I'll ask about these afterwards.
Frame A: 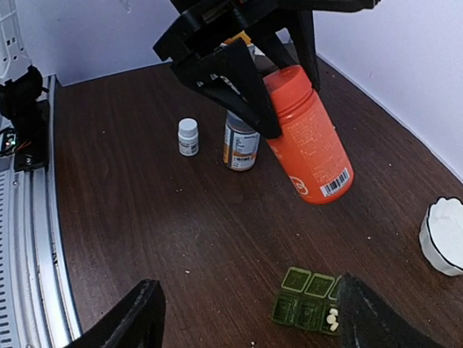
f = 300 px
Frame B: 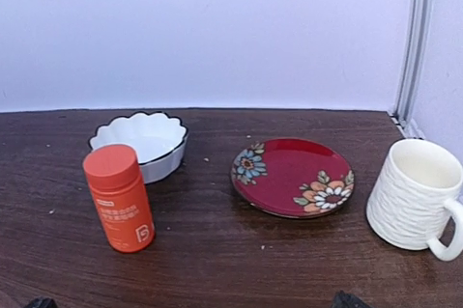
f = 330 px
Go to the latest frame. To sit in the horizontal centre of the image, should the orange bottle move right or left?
right

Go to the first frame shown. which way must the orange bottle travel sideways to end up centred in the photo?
left

